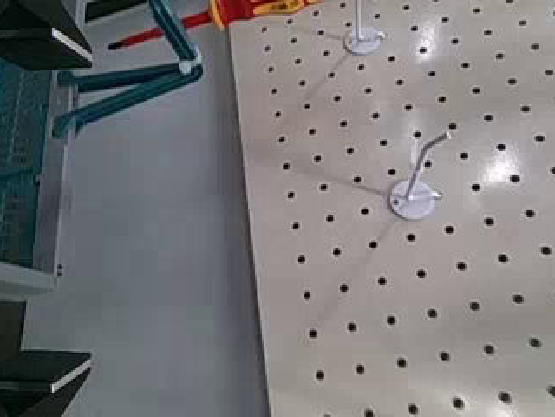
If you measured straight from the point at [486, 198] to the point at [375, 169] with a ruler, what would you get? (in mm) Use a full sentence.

The estimated distance from the point at [375, 169] to the point at [486, 198] is 87 millimeters.

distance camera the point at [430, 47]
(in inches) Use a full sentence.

The distance between the lens and the point at [430, 47] is 13.7 inches.

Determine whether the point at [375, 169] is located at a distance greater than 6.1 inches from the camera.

Yep.

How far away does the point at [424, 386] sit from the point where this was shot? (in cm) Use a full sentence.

The z-distance from the camera to the point at [424, 386] is 25.0 centimeters.

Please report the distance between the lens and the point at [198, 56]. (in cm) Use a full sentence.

In camera coordinates, the point at [198, 56] has a depth of 26.3 centimeters.

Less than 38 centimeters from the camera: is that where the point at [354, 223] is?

Yep.

